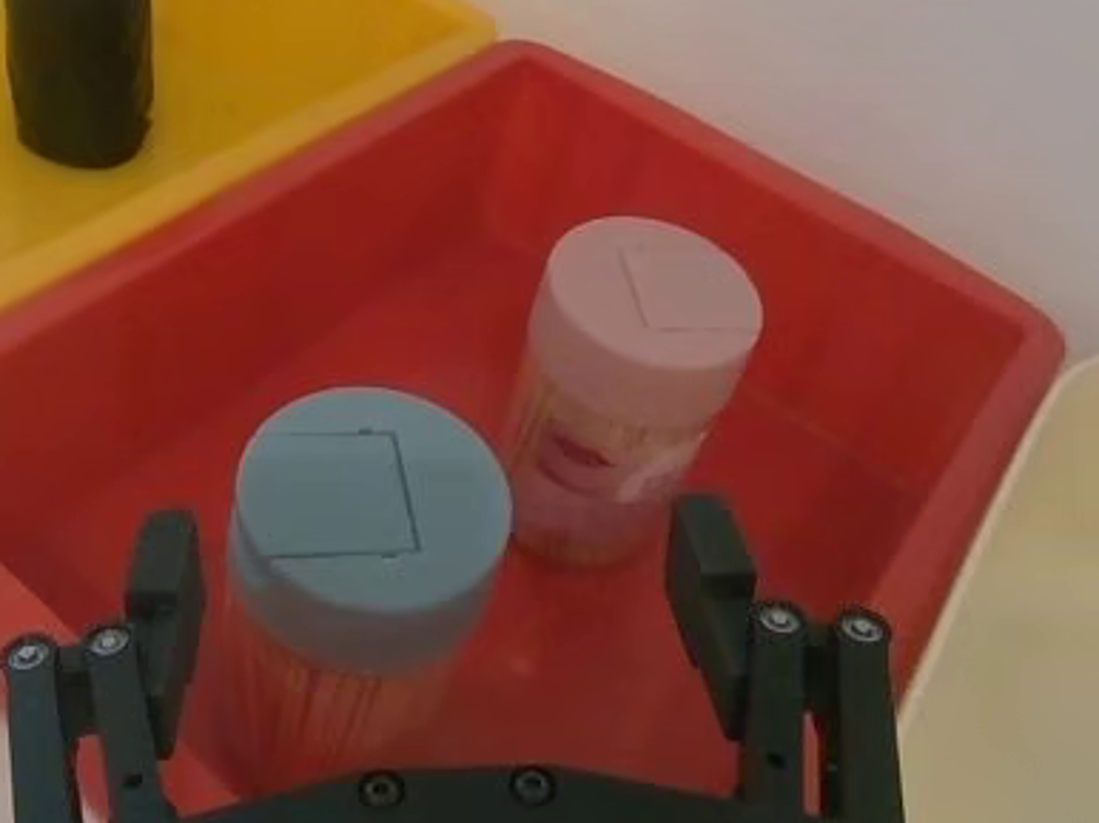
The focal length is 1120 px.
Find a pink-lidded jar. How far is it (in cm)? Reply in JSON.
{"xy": [644, 326], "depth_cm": 25.8}
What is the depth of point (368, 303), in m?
0.365
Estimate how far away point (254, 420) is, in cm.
32.4
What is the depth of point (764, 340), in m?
0.352
